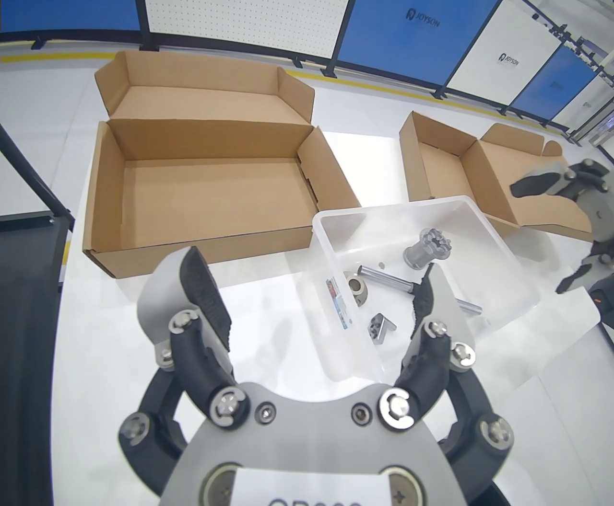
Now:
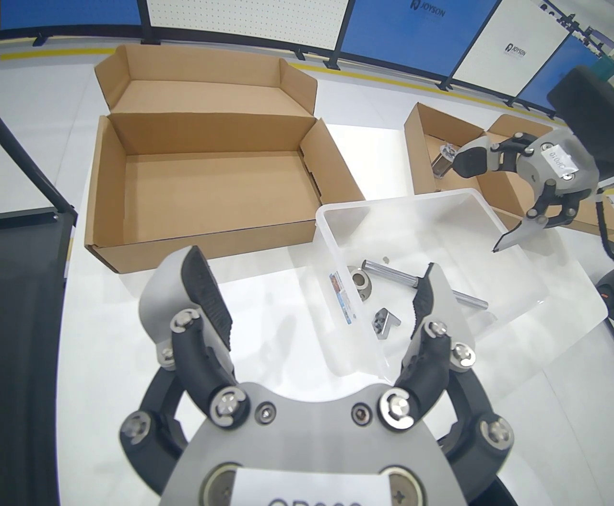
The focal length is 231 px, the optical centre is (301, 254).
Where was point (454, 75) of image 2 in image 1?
[449, 84]
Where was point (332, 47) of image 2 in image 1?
[329, 55]
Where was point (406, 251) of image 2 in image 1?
[401, 257]
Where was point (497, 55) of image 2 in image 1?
[491, 64]
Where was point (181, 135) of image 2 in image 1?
[179, 141]
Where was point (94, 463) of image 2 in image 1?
[89, 469]
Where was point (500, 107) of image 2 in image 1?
[493, 116]
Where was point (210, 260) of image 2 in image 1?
[208, 263]
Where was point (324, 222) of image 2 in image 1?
[320, 228]
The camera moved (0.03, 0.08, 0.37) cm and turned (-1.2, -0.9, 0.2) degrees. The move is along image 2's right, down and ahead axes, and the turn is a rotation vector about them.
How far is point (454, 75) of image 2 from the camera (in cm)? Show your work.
Match in image 1: (449, 84)
Lens distortion: too large to triangulate
Estimated depth: about 209.8 cm
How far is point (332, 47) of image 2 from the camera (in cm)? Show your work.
Match in image 1: (329, 55)
Lens distortion: too large to triangulate
Estimated depth: about 169.1 cm
